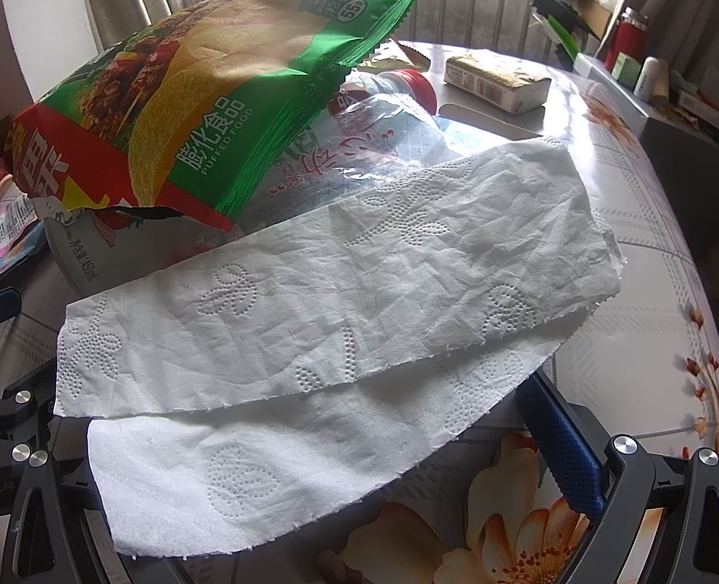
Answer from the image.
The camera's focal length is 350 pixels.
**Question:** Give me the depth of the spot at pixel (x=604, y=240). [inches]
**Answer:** About 3.4 in from the camera.

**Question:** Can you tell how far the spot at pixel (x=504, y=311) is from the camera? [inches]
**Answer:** Roughly 3.2 in from the viewpoint.

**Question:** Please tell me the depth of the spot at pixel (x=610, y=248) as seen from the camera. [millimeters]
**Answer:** The depth is 86 mm.

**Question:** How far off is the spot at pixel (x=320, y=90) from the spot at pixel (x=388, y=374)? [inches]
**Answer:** It's about 3.2 in.

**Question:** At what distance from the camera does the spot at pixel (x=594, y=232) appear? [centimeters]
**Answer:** About 8.6 cm from the camera.

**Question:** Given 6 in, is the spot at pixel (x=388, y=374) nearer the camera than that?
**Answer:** Yes

